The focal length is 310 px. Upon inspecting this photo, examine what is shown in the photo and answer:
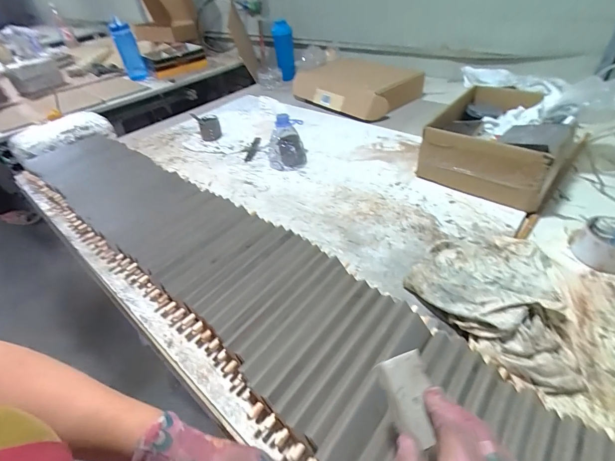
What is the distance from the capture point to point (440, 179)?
0.695m

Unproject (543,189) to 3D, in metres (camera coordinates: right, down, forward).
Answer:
(0.443, -0.077, 0.584)

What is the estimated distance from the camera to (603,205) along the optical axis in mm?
634

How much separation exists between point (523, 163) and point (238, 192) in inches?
23.68

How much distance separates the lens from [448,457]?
0.196m

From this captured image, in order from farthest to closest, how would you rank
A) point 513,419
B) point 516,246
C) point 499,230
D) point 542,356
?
point 499,230 → point 516,246 → point 542,356 → point 513,419

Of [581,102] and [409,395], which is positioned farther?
[581,102]

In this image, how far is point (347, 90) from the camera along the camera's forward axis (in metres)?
1.109

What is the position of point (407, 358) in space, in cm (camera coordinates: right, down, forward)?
(8.9, 11.4, 27.7)

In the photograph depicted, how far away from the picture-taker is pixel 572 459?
29.5 cm

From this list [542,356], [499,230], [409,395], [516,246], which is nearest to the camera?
[409,395]

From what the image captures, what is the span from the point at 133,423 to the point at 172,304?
218 millimetres

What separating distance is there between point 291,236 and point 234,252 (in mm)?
100

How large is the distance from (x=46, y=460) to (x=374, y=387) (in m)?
0.279

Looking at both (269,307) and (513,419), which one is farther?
(269,307)

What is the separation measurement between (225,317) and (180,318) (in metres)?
0.094

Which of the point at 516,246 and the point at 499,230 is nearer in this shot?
the point at 516,246

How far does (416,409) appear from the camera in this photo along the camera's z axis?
0.254m

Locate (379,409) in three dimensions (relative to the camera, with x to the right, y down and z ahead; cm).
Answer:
(7.7, 19.1, 33.2)

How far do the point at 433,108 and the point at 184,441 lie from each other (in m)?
1.039

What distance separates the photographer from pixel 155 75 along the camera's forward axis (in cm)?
223.2

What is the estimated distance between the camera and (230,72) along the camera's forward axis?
2118 mm

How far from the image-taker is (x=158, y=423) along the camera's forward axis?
278 millimetres
